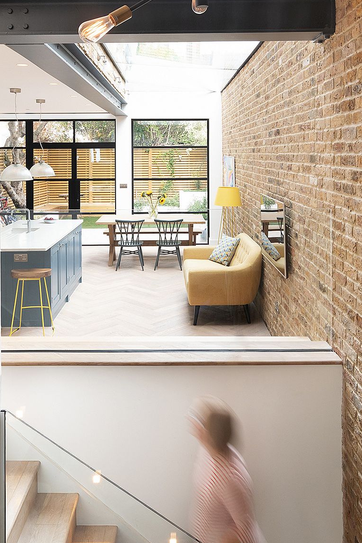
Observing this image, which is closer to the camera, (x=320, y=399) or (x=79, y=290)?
(x=320, y=399)

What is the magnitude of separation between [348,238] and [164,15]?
1572mm

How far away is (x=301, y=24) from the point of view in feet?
12.1

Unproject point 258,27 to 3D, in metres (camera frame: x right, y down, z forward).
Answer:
(0.41, -1.28, 3.76)

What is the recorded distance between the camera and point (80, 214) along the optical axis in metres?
13.6

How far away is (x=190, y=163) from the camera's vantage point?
13213mm

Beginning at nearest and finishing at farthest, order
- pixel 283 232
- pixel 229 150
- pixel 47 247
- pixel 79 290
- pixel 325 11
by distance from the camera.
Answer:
pixel 325 11 → pixel 283 232 → pixel 47 247 → pixel 79 290 → pixel 229 150

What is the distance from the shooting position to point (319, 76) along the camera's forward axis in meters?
4.00

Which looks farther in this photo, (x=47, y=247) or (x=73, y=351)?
(x=47, y=247)

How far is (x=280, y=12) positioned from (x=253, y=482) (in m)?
2.54

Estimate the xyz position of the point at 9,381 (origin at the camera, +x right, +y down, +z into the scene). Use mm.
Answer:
(-977, 627, 3818)

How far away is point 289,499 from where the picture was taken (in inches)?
147

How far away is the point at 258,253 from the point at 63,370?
3.32 metres

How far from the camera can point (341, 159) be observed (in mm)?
3488

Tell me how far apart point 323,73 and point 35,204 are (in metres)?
10.8

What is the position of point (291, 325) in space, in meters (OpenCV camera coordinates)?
(0.82, 0.41, 5.06)

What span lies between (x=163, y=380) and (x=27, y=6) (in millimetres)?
2116

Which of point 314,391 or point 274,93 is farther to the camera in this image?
point 274,93

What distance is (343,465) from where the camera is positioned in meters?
3.68

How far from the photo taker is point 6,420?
2.91 meters

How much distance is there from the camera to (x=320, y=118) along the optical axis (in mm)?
3980

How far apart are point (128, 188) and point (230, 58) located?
5953mm

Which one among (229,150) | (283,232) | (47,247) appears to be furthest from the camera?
(229,150)
